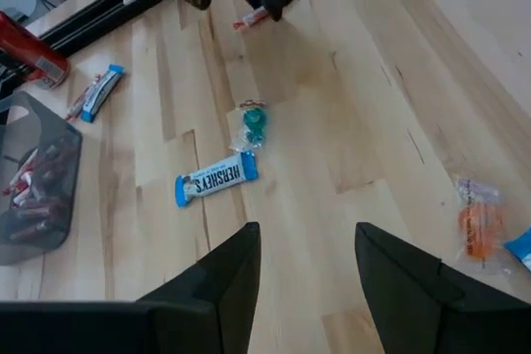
Do I correct left or right to get aligned with the grey bin located at column 0, row 240? Reply in plain English.
=> Pretty sure it's left.
For the gripper to line up with the grey bin located at column 0, row 240, what vertical move in the tool frame is needed, in inches? Reply in plain English.
=> Offset is 4.7 inches down.
Given the gripper's current pointing direction, how far ahead of the fingertips is the grey bin located at column 0, row 240, in inches? Reply in plain English.
=> Estimated 7.7 inches.
